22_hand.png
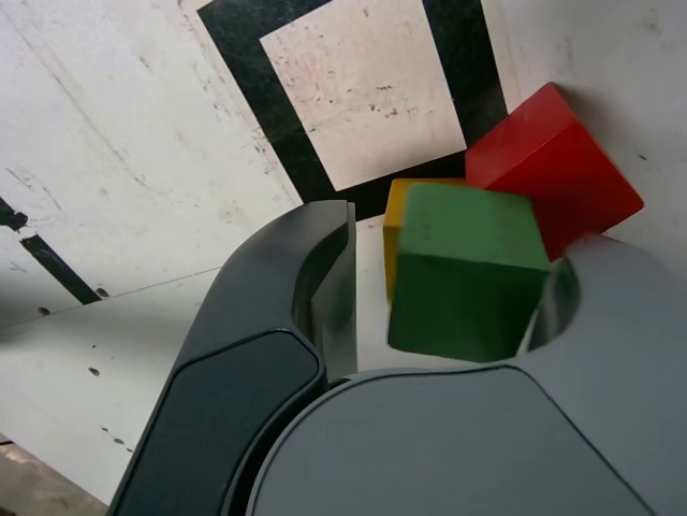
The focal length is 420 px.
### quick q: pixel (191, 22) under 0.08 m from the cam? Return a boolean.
False

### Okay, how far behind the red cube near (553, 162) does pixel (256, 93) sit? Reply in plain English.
The difference in camera distance, pixel (256, 93) minus the red cube near (553, 162), is 0.042 m.

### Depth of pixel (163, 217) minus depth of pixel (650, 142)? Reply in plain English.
How much farther pixel (163, 217) is than pixel (650, 142) from the camera: 0.069 m.

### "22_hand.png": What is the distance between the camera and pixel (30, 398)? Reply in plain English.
The scene depth at pixel (30, 398) is 0.395 m.

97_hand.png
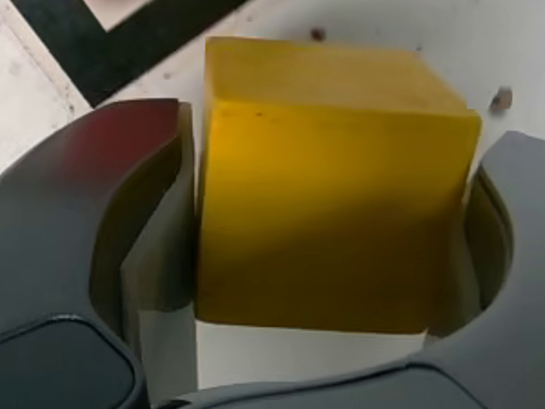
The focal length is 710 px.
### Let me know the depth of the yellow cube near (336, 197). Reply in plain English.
Along the camera's viewing axis, the yellow cube near (336, 197) is 0.102 m out.

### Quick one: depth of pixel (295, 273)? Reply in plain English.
Pixel (295, 273) sits 0.106 m from the camera.

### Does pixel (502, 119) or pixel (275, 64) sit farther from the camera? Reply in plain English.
Of pixel (502, 119) and pixel (275, 64), the camera is farther from pixel (502, 119).

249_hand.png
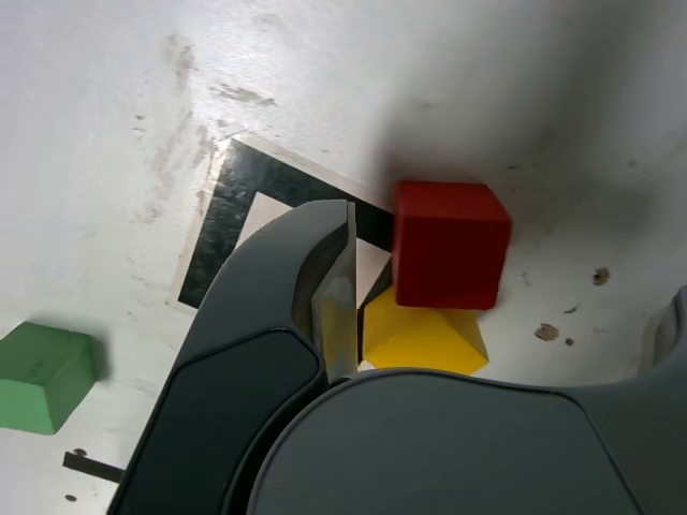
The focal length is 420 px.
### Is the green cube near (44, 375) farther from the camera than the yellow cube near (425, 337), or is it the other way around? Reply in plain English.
Of the green cube near (44, 375) and the yellow cube near (425, 337), the one sitting further away is the green cube.

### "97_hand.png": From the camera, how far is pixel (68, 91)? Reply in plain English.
The camera sees pixel (68, 91) at a depth of 0.226 m.

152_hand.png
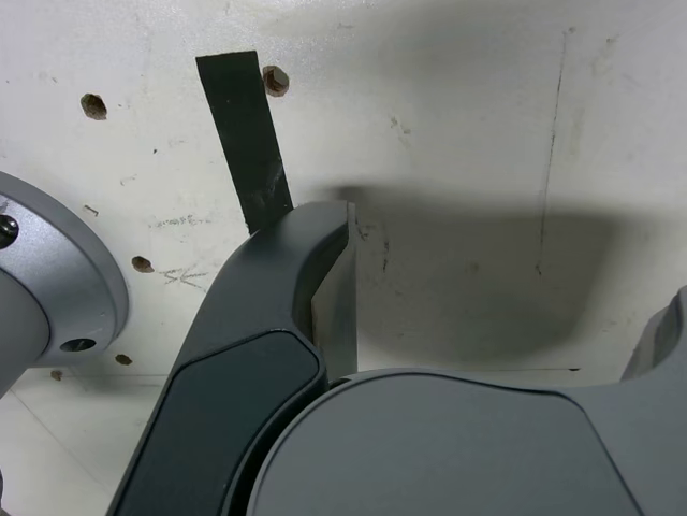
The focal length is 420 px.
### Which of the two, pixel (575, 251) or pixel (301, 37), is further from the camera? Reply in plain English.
Between pixel (575, 251) and pixel (301, 37), the greater distance from the camera belongs to pixel (575, 251).

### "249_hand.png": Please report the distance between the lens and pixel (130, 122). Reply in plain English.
In camera coordinates, pixel (130, 122) has a depth of 0.185 m.

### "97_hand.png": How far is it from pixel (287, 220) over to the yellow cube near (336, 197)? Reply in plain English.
The real-world distance between pixel (287, 220) and the yellow cube near (336, 197) is approximately 0.008 m.

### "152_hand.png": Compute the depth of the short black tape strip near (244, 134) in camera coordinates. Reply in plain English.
From where the picture was taken, the short black tape strip near (244, 134) is about 0.145 m away.

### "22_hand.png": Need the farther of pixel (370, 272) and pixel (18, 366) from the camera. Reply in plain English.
Seen from the camera, of pixel (370, 272) and pixel (18, 366) the further one is pixel (18, 366).

